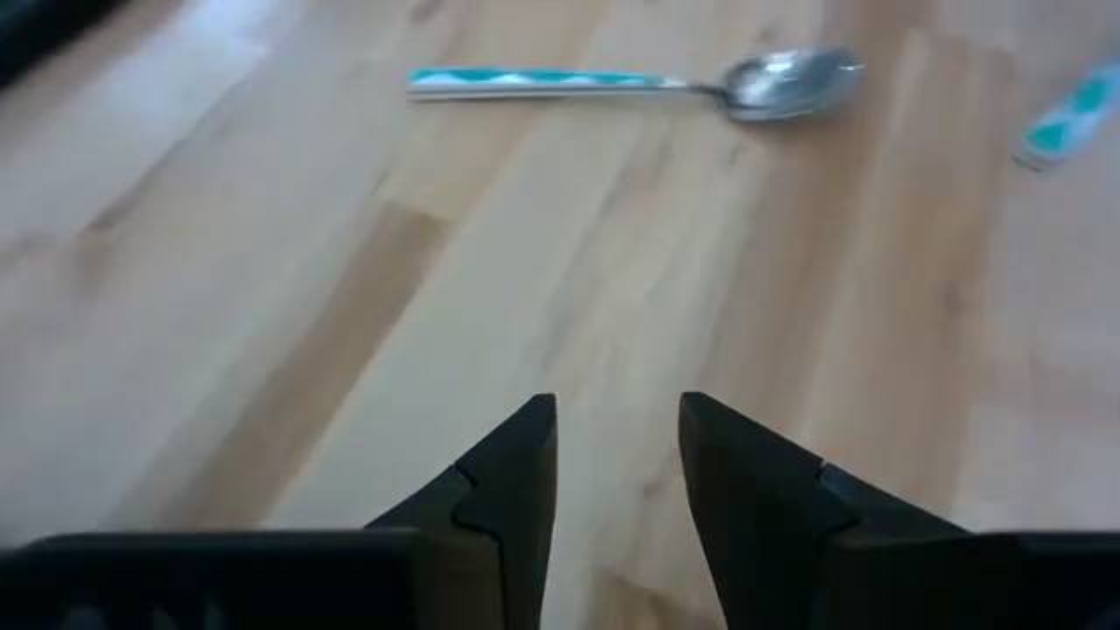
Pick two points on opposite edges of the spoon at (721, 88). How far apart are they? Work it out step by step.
Real size ≈ 14.0 cm
Edges: (482, 99), (859, 82)
Size in the image = sqrt((859 - 482)^2 + (99 - 82)^2) = 377 px
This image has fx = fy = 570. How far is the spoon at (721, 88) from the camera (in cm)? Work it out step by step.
Depth = focal length * real size / size in the image = 570 * 14.0 / 377 = 21.2 cm
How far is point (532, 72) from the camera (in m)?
0.218
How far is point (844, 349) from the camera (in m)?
0.167
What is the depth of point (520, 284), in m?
0.179
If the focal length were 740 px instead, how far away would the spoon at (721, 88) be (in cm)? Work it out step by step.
Depth = focal length * real size / size in the image = 740 * 14.0 / 377 = 27.5 cm
